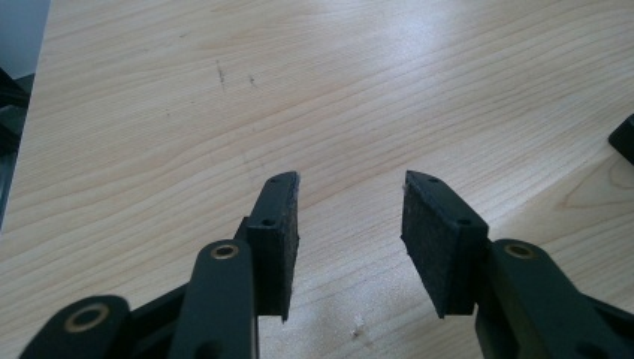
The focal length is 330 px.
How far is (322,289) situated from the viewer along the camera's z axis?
0.15 m

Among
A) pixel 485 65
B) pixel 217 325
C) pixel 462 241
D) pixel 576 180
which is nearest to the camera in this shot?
pixel 217 325

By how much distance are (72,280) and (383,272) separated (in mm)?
160

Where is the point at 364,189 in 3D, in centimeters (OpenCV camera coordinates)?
(2.5, 0.5, 17.5)

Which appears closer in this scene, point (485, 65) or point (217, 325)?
point (217, 325)

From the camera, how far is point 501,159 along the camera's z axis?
17.4cm

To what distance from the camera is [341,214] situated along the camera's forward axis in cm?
16.8

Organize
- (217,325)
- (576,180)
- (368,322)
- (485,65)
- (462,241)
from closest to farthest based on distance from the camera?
(217,325) → (462,241) → (368,322) → (576,180) → (485,65)

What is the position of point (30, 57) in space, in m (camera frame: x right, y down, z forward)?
(-1.052, -0.446, 1.182)

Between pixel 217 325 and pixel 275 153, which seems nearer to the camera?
pixel 217 325

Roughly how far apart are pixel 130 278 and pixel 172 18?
250 mm

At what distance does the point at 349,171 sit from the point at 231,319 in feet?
0.45

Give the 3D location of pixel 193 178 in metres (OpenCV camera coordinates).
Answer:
(-0.074, 0.000, 0.195)

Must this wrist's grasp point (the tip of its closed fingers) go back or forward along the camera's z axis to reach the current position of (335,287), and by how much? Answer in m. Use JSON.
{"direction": "forward", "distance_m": 0.035}

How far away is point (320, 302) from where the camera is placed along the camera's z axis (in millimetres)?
146

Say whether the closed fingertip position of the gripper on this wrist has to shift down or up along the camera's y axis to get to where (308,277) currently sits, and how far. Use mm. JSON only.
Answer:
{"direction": "down", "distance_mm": 39}

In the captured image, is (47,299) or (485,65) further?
(485,65)

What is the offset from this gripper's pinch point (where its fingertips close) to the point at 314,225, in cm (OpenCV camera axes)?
(-1.1, 1.6, 5.4)

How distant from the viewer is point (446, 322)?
5.29 inches

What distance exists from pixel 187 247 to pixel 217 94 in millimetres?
117

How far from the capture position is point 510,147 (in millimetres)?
178

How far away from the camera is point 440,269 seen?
81 mm

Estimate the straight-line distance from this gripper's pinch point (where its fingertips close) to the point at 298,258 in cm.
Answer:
5.7

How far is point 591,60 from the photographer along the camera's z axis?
0.21m

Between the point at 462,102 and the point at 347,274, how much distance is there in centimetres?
12.9

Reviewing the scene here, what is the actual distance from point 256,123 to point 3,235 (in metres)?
0.16

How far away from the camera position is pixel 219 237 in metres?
0.17
